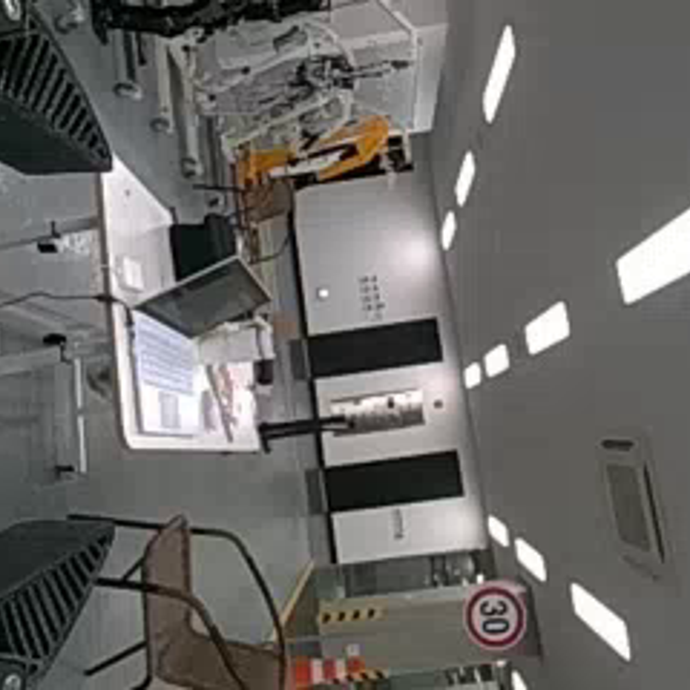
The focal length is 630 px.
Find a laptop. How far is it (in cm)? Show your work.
Location: (217, 294)
Edge pixels: (139, 421), (225, 258)
Size in pixels = sqrt((225 - 139)^2 + (421 - 258)^2) = 184 px
Physical size: about 35.0 cm
Distance = focal length * physical size / size in pixels = 630 * 35.0 / 184 = 119.8 cm
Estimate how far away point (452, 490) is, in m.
9.478
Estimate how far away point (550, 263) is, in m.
5.081
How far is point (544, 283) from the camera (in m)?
5.268
